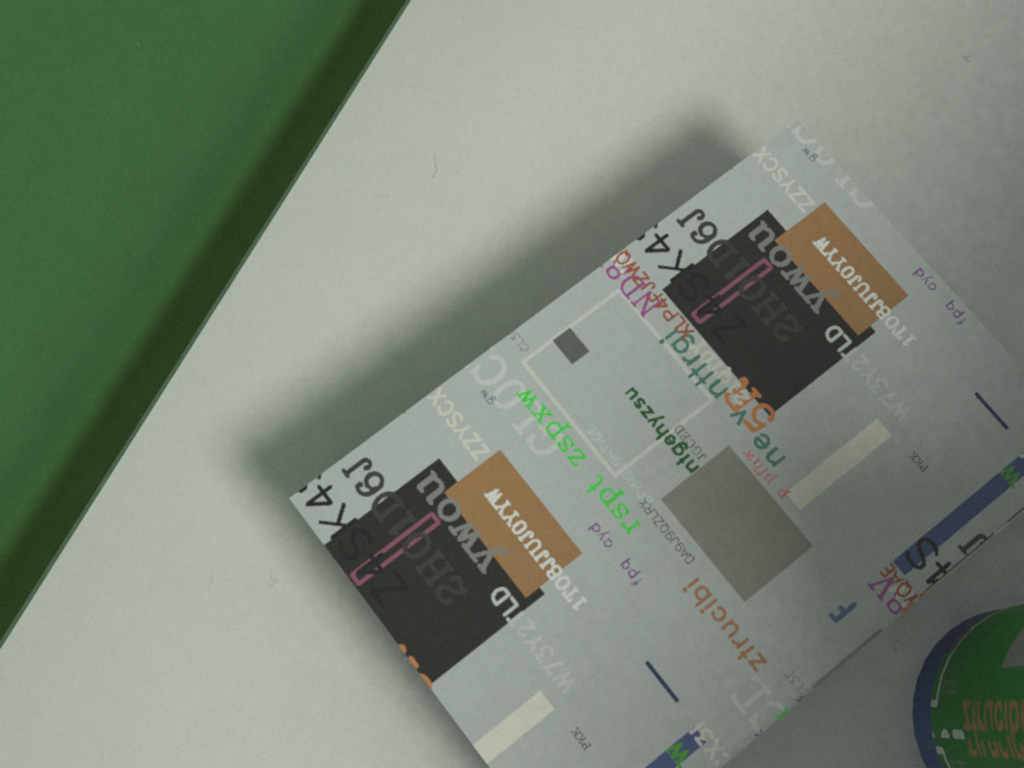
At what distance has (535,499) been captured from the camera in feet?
1.058

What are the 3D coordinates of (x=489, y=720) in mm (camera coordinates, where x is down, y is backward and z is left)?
(82, -309, 5)

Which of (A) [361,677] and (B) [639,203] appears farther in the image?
(B) [639,203]

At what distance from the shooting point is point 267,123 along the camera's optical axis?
40.2 centimetres

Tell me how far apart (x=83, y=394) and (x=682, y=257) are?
17.9 cm

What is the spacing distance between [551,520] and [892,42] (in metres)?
0.192

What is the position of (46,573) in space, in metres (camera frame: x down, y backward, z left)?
(0.053, -0.351, 0.129)

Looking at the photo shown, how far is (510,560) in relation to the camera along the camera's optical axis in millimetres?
318

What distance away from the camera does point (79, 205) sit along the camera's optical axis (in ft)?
1.038

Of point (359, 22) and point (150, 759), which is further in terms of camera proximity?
point (359, 22)

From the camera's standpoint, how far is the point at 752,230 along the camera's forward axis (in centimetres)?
34.1

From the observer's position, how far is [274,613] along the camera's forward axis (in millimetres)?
348

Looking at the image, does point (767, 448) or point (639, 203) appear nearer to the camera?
point (767, 448)

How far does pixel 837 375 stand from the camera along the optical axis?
1.088 ft

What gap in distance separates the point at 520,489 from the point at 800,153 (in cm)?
12.1

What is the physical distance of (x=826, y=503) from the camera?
32.3cm

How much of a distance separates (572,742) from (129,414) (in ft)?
0.629

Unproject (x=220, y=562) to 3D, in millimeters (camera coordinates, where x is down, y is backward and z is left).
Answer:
(50, -351, 81)

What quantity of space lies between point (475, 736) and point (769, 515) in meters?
0.092

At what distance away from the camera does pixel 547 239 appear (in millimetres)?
376

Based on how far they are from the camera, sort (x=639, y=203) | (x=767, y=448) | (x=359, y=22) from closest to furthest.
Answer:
(x=767, y=448) < (x=639, y=203) < (x=359, y=22)

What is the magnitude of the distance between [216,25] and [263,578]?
15.0 centimetres

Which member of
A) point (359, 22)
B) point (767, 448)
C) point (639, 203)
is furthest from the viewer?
point (359, 22)
